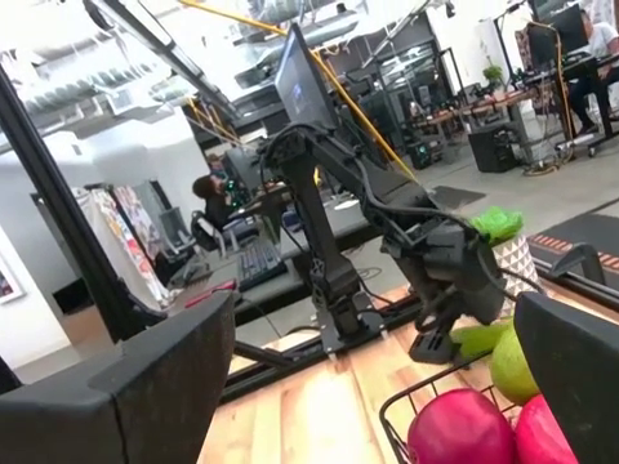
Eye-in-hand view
Seen from the camera, point (437, 427) lies at a depth of 0.31 m.
Comparing how far point (152, 172) and point (177, 356) are from the camera, the nearer is point (177, 356).
Looking through the camera, point (298, 432) is about 0.62 m away.
